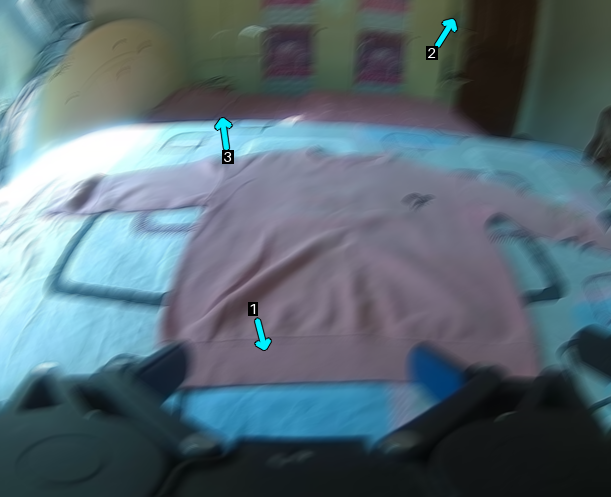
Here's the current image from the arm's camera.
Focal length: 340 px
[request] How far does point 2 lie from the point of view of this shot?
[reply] About 2.4 meters
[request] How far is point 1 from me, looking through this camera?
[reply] About 0.4 meters
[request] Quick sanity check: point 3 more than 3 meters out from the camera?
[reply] No
